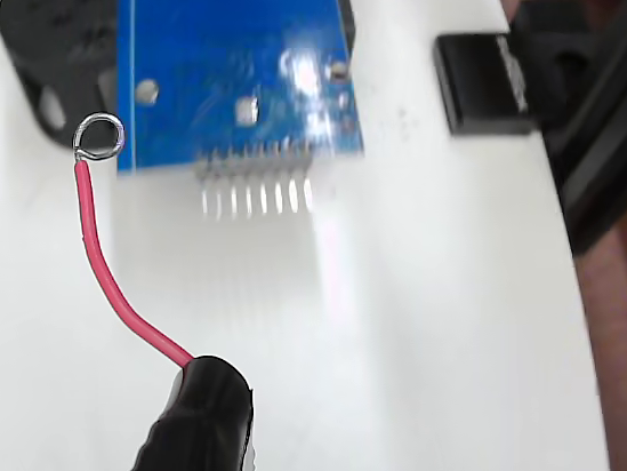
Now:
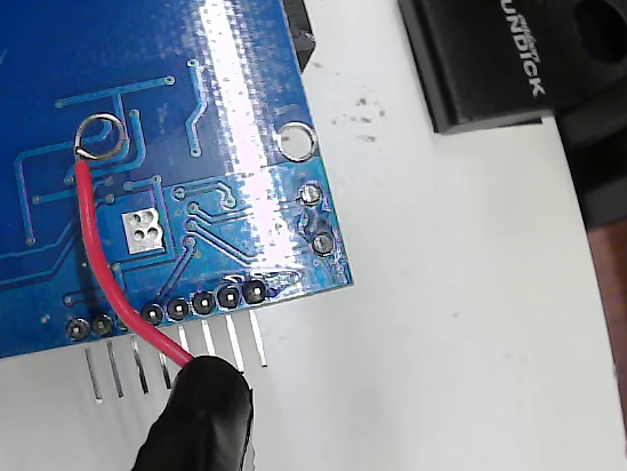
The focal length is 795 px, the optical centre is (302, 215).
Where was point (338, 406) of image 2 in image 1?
[371, 302]
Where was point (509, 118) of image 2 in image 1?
[504, 123]
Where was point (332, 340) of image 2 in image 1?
[370, 257]
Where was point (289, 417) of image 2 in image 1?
[335, 306]
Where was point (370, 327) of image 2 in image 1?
[398, 252]
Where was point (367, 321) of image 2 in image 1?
[396, 248]
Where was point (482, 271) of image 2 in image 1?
[482, 226]
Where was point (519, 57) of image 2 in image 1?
[511, 85]
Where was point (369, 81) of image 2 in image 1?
[408, 100]
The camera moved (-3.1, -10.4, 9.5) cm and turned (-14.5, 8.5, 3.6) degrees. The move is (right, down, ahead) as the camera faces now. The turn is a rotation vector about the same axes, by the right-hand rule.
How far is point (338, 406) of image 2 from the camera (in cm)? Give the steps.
In image 1: (371, 302)
Lens distortion: small
With the camera's turn undone = (371, 302) rotated by (14.5, -8.5, -3.6) degrees = (251, 99)
Disparity in y = 99 − 406 = -307 px
Pixels from centre = 99 − 215 = -116 px
Depth = (focal length × move down − pixels from centre × move ahead) ÷ disparity = (795 × (-10.4) − (-116) × 9.5) ÷ (-307) = (-8268 − (-1102)) ÷ (-307) = -7166 ÷ (-307) = 23.3 cm
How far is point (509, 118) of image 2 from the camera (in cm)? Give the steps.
In image 1: (504, 123)
Lens distortion: too large to triangulate
Depth ≈ 24.5 cm
